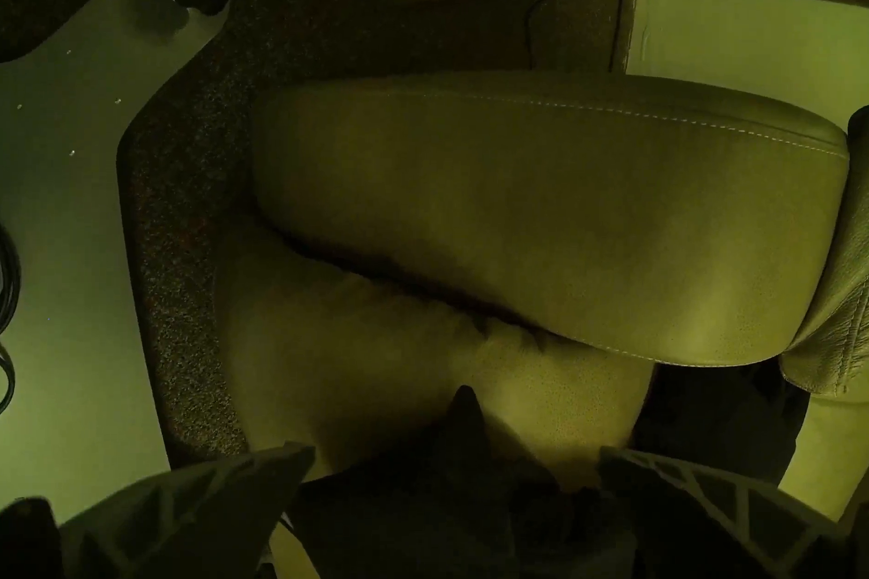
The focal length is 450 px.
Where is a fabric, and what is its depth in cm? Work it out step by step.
Pixel: (462, 183)
Edges: (511, 313), (566, 75)
Apparent size = √((566 − 511)² + (313 − 75)²) = 244 px
Actual size ≈ 13.0 cm
Depth = focal length × actual size ÷ apparent size = 450 × 13.0 ÷ 244 = 24.0 cm
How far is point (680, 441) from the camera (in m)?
0.305
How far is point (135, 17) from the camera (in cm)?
31.3
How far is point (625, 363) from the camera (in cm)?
28.4
